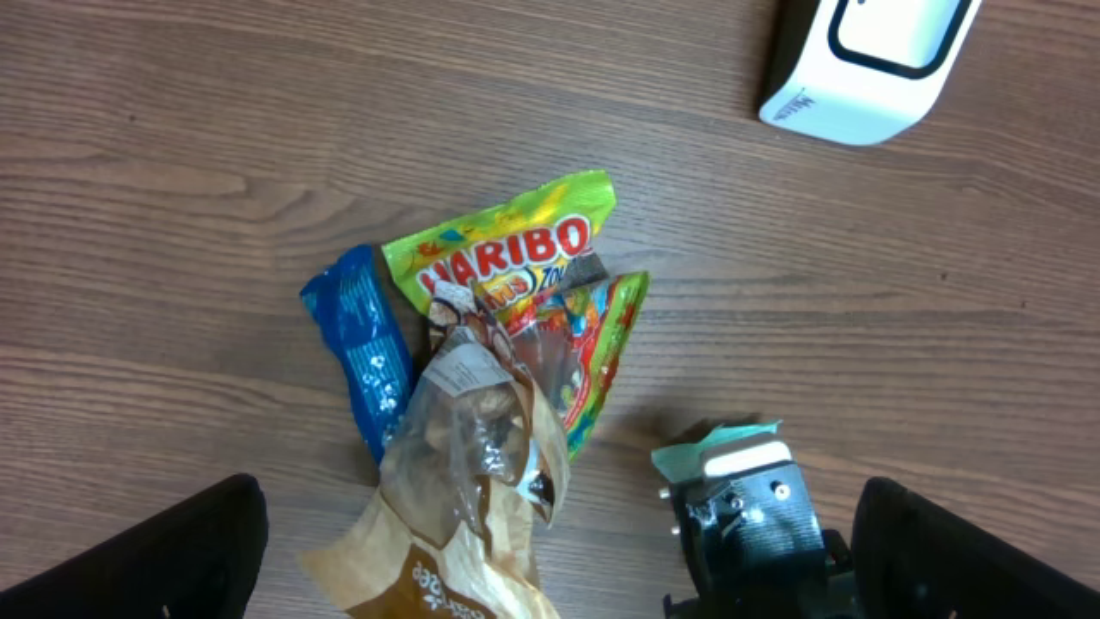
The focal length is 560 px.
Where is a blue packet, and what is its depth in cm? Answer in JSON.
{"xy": [341, 293], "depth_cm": 30.4}
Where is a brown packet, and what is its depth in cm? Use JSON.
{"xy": [433, 557], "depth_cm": 27.5}
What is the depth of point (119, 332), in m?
0.338
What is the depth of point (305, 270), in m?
0.348
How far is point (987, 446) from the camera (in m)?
0.406
